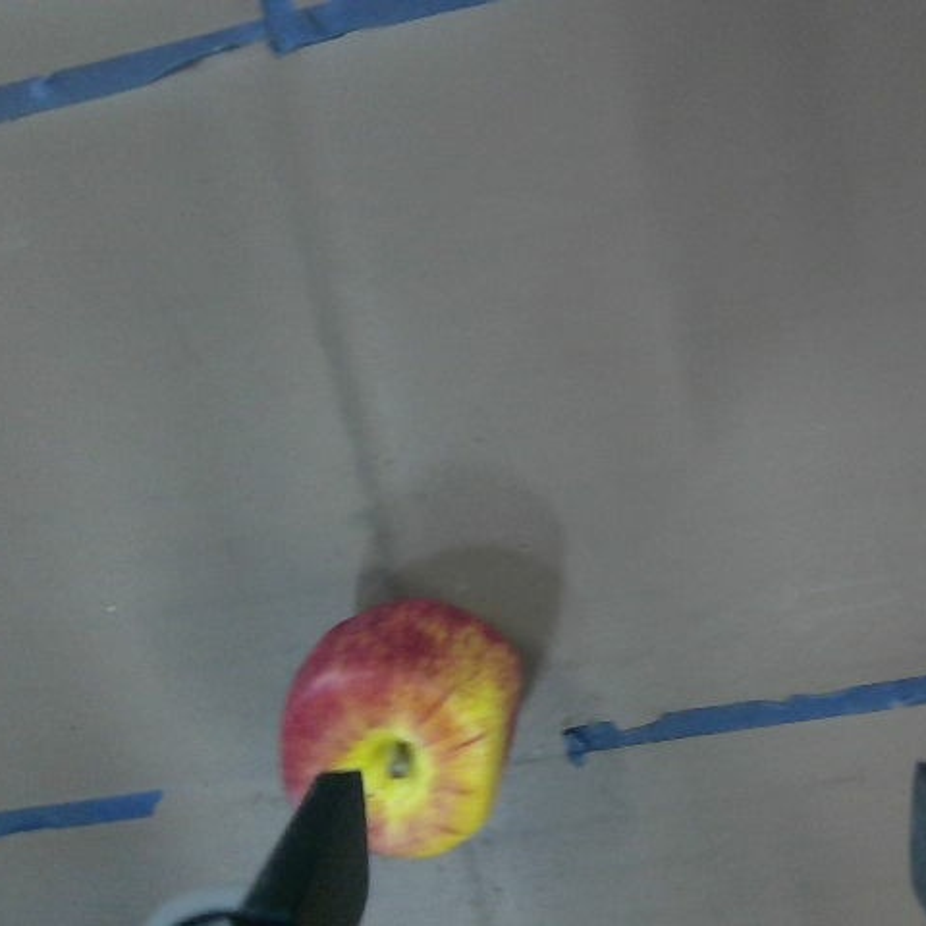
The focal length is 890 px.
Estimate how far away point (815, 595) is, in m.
0.288
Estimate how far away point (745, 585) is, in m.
0.289
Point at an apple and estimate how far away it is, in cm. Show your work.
Pixel: (406, 693)
Opposite edges: (288, 696), (506, 752)
Apparent size = sqrt((506 - 288)**2 + (752 - 696)**2) = 225 px
True size ~ 6.4 cm
Depth = focal length * true size / apparent size = 890 * 6.4 / 225 = 25.3 cm
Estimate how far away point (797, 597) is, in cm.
28.9
